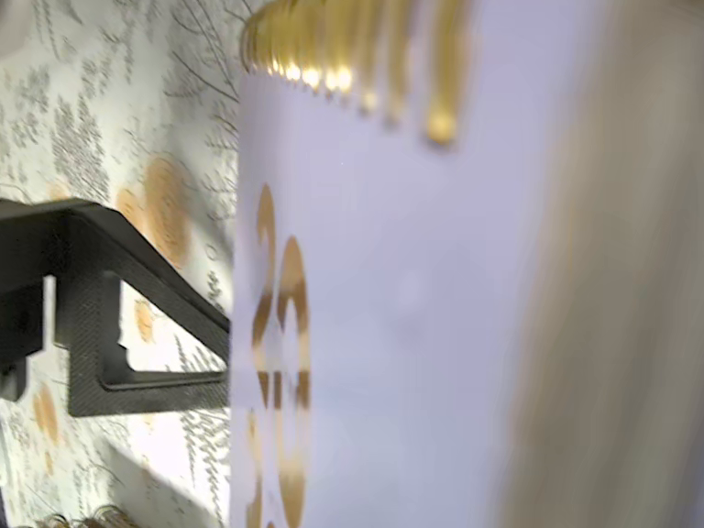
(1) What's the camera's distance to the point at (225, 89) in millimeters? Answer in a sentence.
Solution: The range from the camera to the point at (225, 89) is 187 millimeters.
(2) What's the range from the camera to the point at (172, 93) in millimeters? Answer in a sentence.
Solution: Measured from the camera, the point at (172, 93) is 214 millimeters away.
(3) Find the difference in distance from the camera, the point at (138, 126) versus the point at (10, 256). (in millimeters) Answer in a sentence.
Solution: Depth-wise, the point at (138, 126) exceeds the point at (10, 256) by 74 millimeters.
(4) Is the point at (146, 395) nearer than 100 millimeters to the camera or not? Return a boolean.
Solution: false
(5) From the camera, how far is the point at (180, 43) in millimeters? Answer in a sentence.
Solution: The point at (180, 43) has a depth from the camera of 205 millimeters.
